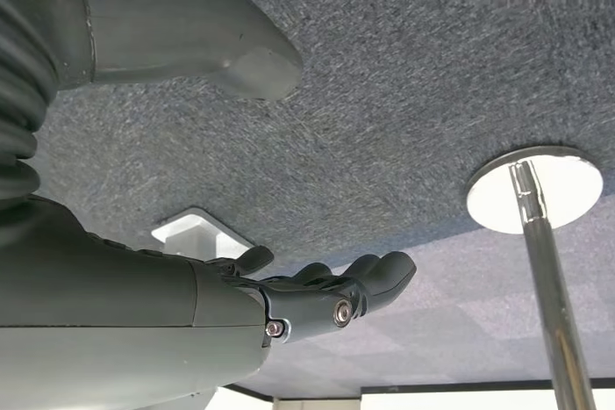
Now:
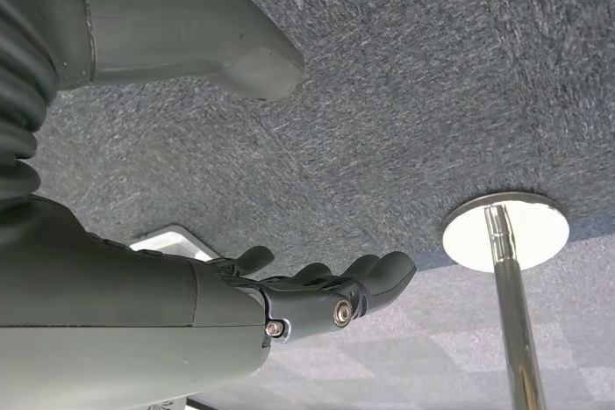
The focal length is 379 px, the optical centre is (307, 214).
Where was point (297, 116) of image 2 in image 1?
[308, 83]
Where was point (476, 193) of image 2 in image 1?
[501, 151]
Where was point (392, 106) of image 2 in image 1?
[407, 63]
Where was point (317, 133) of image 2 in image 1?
[330, 99]
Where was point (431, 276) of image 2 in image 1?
[456, 243]
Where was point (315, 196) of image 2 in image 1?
[332, 166]
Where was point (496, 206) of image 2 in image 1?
[521, 163]
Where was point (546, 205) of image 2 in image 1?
[577, 158]
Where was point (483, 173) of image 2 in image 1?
[508, 128]
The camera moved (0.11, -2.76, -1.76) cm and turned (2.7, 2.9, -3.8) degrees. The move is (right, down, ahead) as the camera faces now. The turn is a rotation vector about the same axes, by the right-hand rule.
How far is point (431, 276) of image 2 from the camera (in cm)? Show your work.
In image 1: (456, 243)
Lens distortion: small
Corrected for the turn = (456, 243) rotated by (-2.7, -2.9, 3.8) degrees = (432, 269)
Parallax in y = 269 - 276 = -7 px, too small to triangulate
Depth by eye: about 129.1 cm
